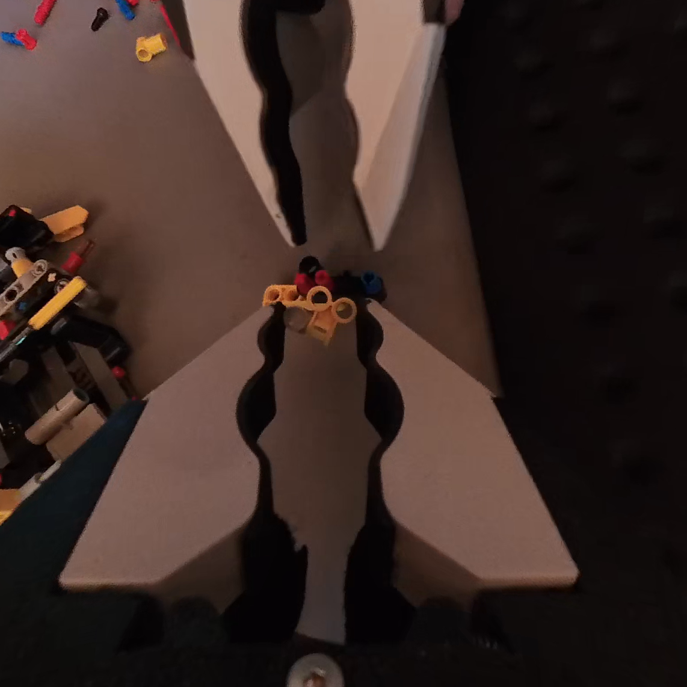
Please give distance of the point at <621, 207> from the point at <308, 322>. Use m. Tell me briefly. Straight line: 0.099 m.
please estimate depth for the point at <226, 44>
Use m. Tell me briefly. About 0.140 m from the camera.
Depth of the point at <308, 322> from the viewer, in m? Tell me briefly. Roughly 0.142 m.
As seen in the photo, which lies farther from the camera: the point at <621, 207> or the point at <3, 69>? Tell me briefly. The point at <3, 69> is more distant.
